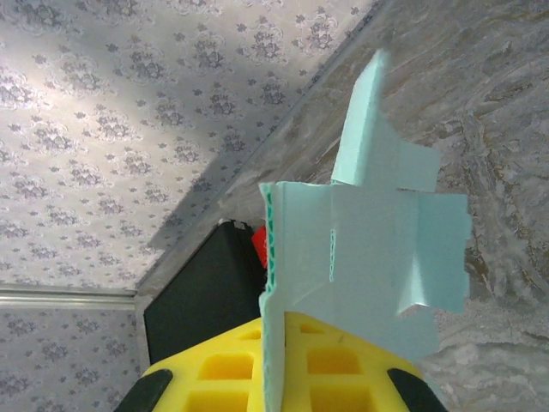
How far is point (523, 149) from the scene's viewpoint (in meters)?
0.317

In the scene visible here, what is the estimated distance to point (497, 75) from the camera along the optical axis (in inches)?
13.69

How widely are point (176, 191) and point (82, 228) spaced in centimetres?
19.9

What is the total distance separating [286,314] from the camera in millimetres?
91

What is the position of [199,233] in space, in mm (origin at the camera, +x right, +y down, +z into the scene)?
(-160, 56, 706)

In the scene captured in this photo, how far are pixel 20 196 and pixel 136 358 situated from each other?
47.5 centimetres

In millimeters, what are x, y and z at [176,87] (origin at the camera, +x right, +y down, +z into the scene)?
(-149, -179, 501)

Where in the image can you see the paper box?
(369, 249)

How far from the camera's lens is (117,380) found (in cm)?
75.5

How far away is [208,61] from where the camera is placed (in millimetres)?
487

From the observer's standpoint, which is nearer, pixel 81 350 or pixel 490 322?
pixel 490 322

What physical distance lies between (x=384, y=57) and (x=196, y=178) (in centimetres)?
39.3

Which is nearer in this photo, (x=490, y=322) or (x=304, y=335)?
(x=304, y=335)

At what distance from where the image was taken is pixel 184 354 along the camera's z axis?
2.80 inches

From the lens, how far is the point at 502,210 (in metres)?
0.319

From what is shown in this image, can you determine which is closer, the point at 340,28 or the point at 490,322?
the point at 490,322

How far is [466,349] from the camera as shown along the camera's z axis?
1.035ft

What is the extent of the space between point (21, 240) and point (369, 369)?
0.759m
